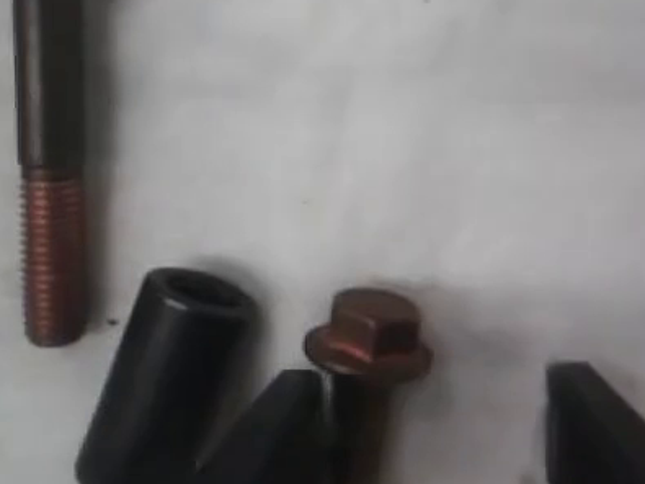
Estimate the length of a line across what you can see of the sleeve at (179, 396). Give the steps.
Actual span ≈ 1.7 cm
Opposite edges: (110, 371), (217, 411)
Span in pixels = √((217 − 110)² + (411 − 371)²) = 114 px
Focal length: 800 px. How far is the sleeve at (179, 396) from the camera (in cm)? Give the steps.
Depth = focal length × actual span ÷ span in pixels = 800 × 1.7 ÷ 114 = 11.9 cm
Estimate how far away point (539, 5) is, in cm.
12.6
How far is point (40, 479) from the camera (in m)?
0.138
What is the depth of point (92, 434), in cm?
12.4
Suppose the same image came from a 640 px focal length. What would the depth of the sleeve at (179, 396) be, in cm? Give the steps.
Depth = focal length × actual span ÷ span in pixels = 640 × 1.7 ÷ 114 = 9.5 cm
